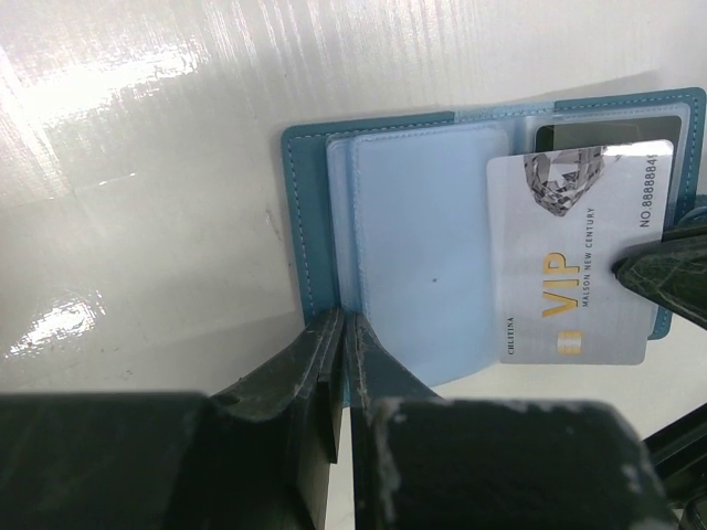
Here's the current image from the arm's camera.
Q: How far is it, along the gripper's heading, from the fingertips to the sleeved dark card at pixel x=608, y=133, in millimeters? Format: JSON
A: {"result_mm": 53}
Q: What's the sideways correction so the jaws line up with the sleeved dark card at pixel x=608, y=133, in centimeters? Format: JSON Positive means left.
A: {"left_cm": -9}
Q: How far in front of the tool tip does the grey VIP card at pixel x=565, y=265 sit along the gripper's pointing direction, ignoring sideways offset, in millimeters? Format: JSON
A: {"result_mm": 17}
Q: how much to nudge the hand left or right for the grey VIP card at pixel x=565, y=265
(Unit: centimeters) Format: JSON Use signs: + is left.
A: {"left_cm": -8}
